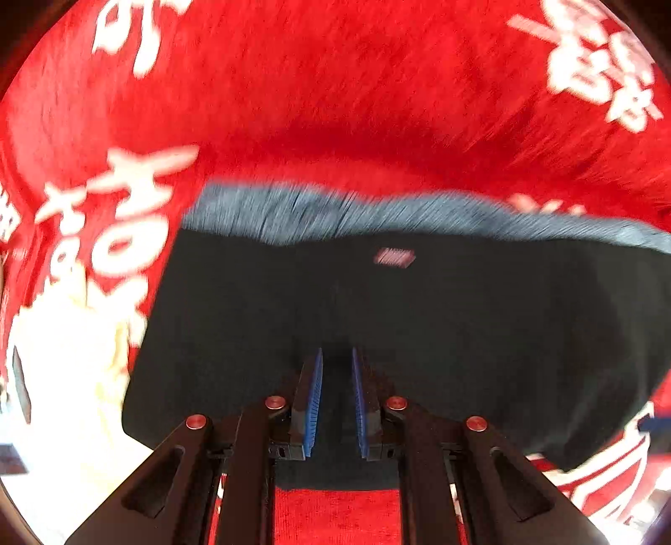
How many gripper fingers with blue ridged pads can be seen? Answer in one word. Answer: Two
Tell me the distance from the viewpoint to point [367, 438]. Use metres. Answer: Close to 0.065 m.
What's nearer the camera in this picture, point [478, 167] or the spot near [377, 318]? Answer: The spot near [377, 318], it seems.
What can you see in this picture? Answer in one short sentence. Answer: A black piece of fabric with a grey band lies on a red cloth with white lettering, with a dark robot gripper in front and something pale at the left.
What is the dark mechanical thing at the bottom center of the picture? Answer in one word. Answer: Gripper
